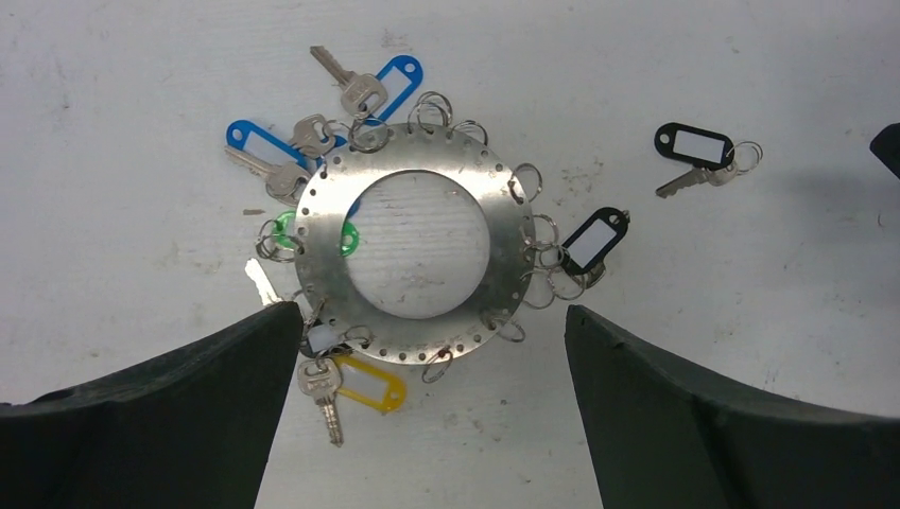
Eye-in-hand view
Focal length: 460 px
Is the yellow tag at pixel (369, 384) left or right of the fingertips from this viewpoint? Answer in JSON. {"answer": "left"}
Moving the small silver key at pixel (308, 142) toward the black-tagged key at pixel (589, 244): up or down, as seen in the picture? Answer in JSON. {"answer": "down"}
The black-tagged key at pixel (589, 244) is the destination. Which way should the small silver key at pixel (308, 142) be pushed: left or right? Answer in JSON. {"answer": "right"}
